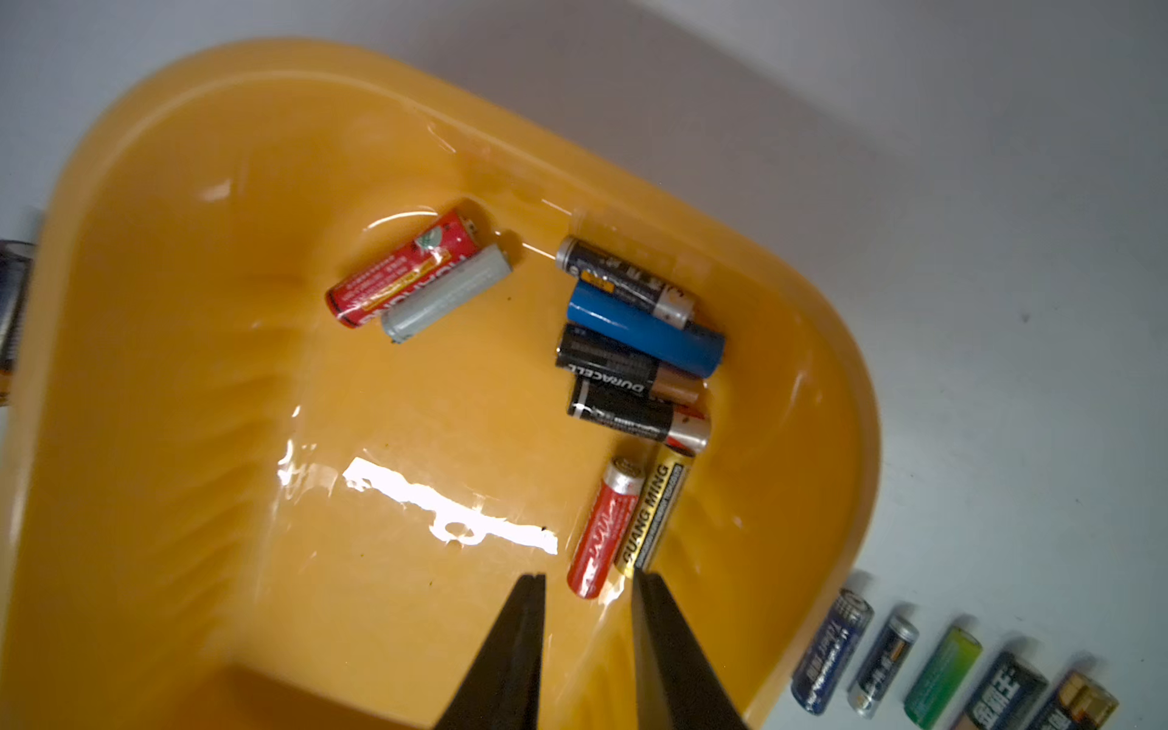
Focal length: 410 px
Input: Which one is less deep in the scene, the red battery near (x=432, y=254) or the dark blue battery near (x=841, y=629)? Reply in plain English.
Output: The closer one is the red battery.
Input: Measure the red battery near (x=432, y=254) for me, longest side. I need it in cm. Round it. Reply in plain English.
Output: 5 centimeters.
